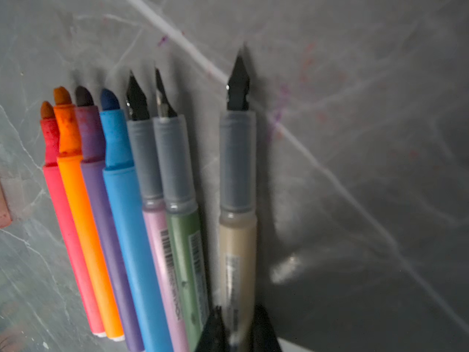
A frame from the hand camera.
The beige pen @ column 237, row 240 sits 3.7 centimeters from the gripper's fingertips.
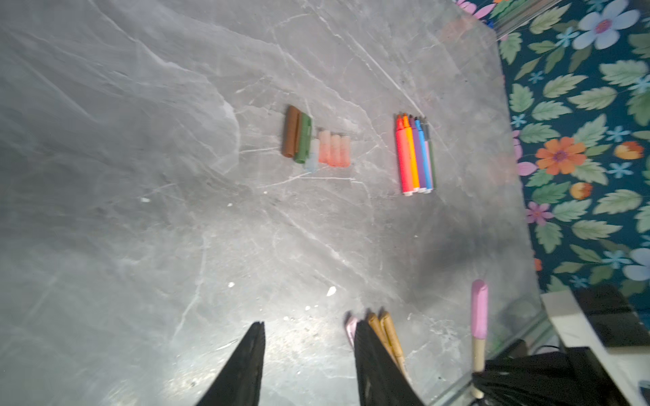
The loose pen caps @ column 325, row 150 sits 22.2 centimeters from the gripper's fingertips.
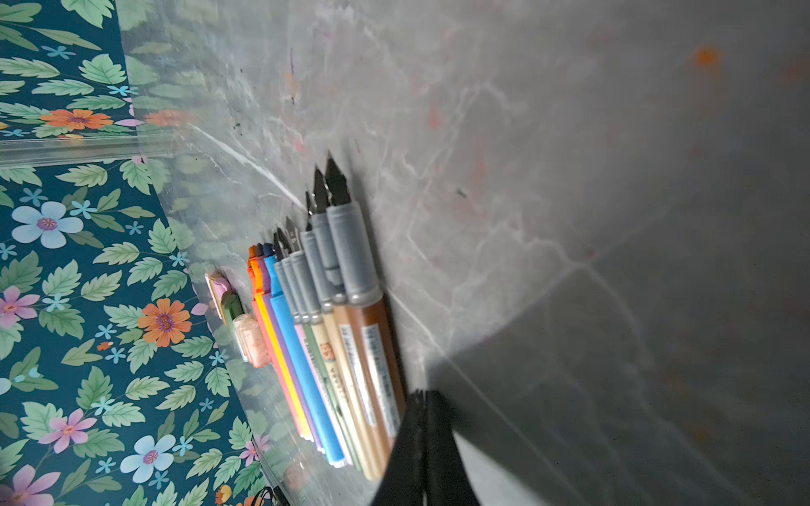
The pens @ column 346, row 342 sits 3.4 centimeters from the gripper's fingertips.
